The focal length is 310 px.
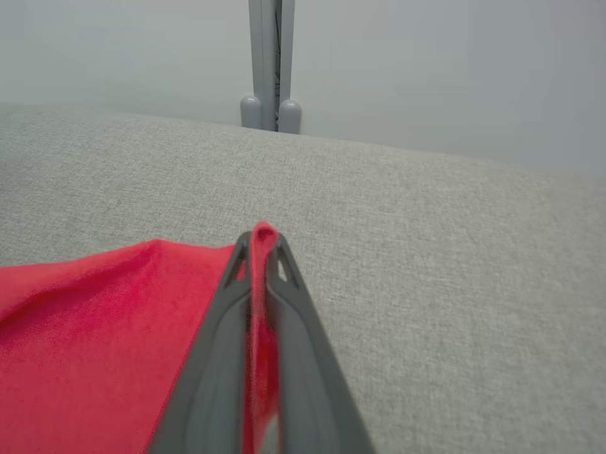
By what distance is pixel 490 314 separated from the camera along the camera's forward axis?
0.537 feet

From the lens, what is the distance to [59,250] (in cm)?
15.9

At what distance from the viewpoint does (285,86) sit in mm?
499

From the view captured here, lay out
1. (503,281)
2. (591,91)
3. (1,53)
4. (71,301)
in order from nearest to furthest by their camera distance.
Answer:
(71,301)
(503,281)
(591,91)
(1,53)

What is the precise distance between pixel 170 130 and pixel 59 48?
1.566 ft

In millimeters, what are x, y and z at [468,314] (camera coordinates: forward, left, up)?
(162, -81, -43)

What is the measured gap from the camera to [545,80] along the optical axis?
43.2cm

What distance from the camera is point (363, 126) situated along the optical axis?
1.745 ft

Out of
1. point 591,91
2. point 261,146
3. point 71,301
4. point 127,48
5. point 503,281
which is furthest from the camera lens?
point 127,48

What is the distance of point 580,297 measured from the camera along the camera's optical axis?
0.176 metres

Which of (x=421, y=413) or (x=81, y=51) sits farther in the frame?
(x=81, y=51)

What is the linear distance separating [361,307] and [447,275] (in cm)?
5.4

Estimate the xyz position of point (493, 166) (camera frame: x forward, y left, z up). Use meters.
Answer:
(0.267, -0.155, 0.049)

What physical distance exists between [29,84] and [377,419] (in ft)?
2.770

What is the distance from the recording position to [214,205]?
19.4 centimetres

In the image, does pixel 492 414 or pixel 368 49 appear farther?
pixel 368 49

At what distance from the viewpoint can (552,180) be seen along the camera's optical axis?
25.8 centimetres

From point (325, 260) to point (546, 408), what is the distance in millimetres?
113

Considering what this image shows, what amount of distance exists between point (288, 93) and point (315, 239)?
399 mm

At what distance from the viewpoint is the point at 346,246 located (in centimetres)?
18.2

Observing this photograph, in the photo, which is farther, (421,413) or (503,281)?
(503,281)

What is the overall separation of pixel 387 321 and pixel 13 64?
32.65 inches

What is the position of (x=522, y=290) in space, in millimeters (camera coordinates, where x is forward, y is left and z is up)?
(175, -116, -34)
